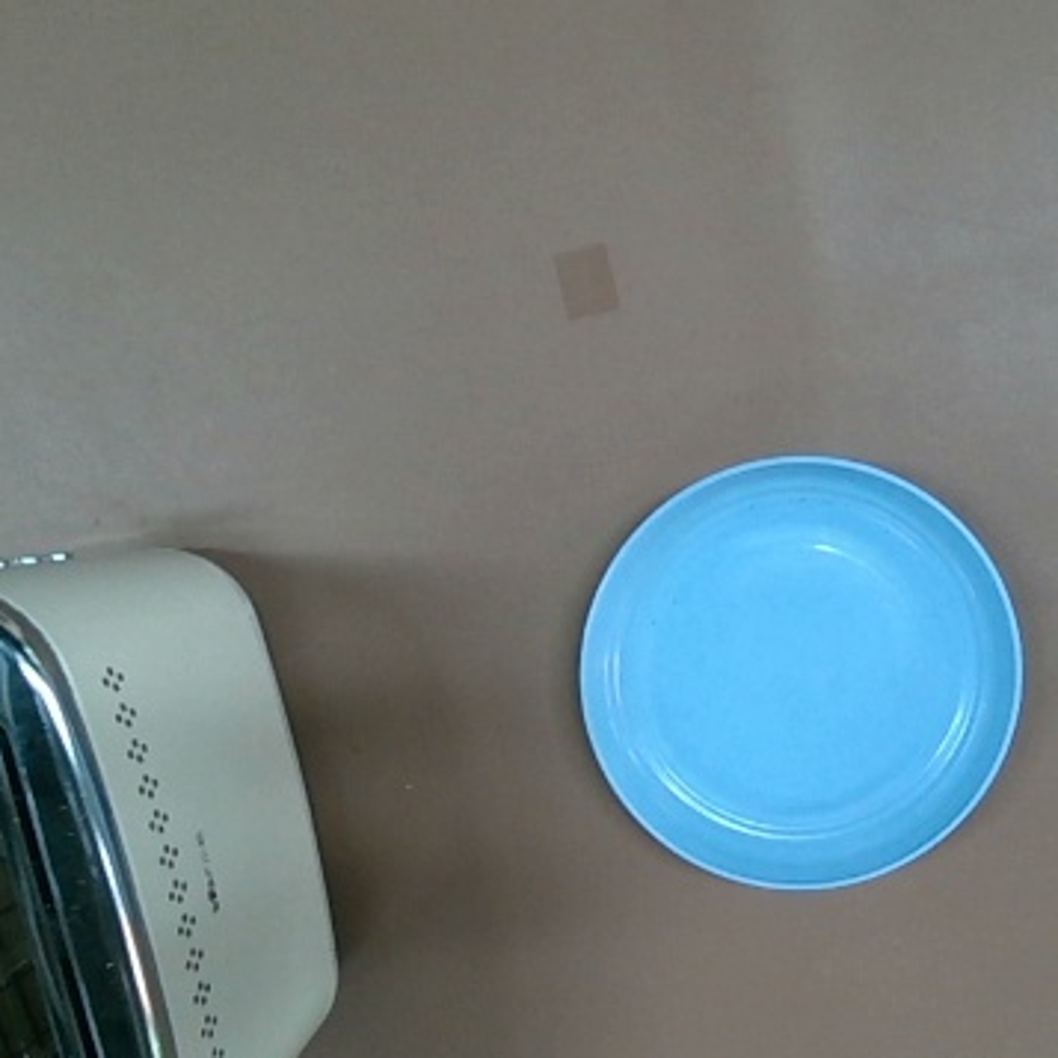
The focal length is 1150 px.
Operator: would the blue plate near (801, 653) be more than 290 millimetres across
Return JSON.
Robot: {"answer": false}
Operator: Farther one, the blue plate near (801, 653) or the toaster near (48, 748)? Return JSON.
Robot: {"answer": "blue plate"}
